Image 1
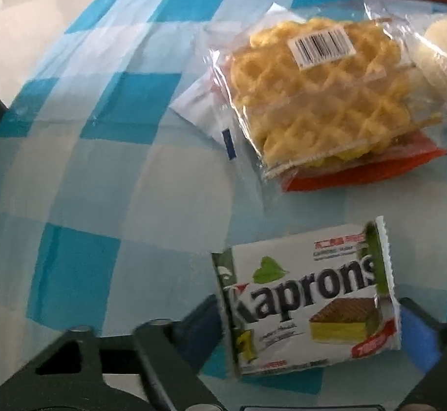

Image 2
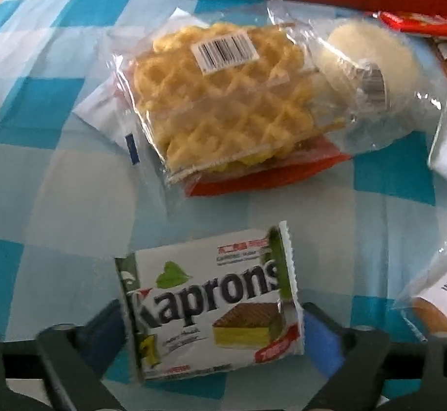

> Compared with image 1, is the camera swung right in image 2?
Yes.
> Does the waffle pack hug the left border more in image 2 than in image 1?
Yes.
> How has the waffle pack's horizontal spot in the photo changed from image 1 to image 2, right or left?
Left.
